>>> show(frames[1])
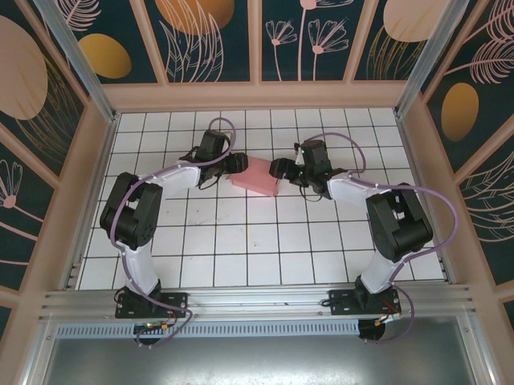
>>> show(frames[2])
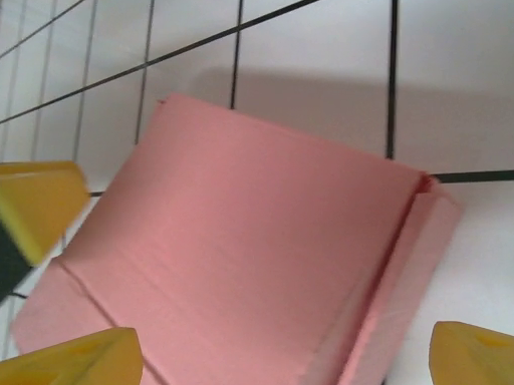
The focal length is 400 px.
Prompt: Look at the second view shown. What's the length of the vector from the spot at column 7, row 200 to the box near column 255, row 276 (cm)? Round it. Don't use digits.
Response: nine centimetres

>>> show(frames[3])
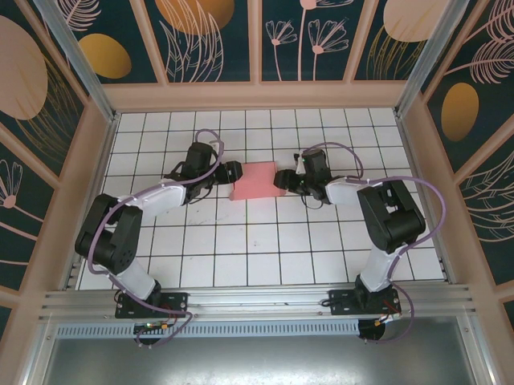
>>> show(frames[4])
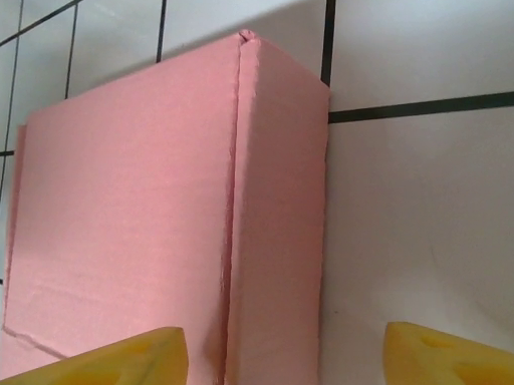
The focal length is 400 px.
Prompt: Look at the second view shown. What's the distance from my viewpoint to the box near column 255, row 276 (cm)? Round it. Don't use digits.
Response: fourteen centimetres

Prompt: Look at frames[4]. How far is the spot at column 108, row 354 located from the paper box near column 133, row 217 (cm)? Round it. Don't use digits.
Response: six centimetres

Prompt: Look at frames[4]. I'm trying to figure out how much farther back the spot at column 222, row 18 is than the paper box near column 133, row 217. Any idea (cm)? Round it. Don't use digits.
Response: five centimetres

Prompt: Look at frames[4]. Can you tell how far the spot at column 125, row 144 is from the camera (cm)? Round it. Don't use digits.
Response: fourteen centimetres

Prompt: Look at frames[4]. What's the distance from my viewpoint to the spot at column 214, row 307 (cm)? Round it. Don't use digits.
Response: ten centimetres

